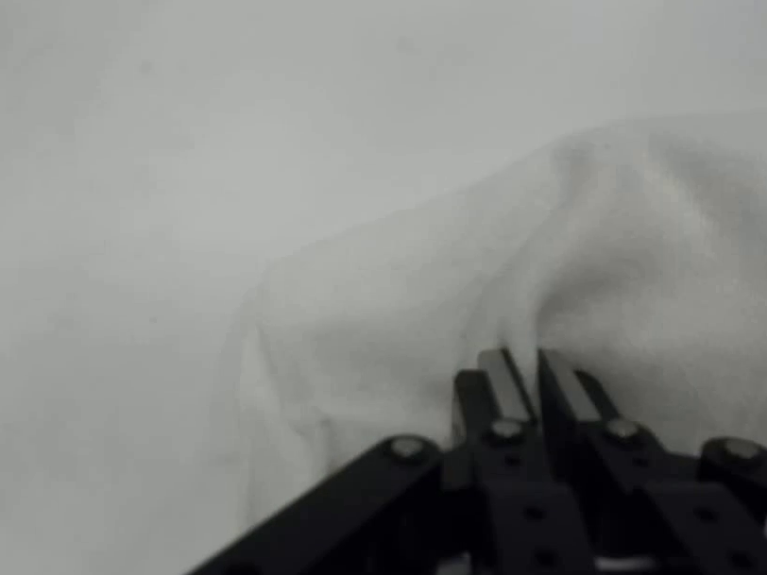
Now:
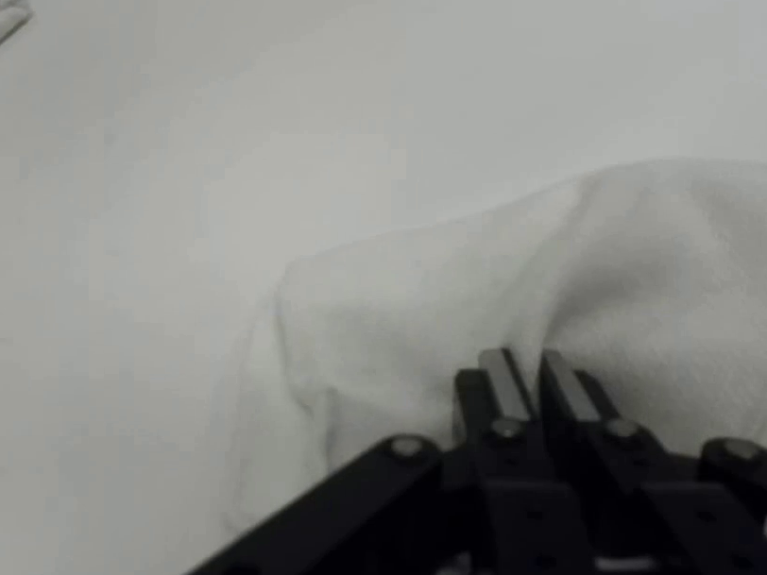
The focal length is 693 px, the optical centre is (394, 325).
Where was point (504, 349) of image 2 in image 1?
moved
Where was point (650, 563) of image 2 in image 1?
on the gripper
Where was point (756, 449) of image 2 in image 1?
on the gripper
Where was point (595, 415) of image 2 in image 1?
on the gripper
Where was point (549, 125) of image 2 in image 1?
out of view
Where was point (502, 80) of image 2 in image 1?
out of view
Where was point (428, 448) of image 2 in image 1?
on the gripper
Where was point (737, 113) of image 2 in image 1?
out of view
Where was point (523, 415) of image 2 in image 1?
on the gripper
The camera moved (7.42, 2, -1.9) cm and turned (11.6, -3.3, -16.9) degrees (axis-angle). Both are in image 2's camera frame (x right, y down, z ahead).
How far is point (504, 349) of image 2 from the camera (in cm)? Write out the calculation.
Match in image 1: it moved, so can't triangulate
Depth: about 16.9 cm
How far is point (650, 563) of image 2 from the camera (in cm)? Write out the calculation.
Match in image 1: it moves with the camera, so can't triangulate
Depth: about 10.1 cm
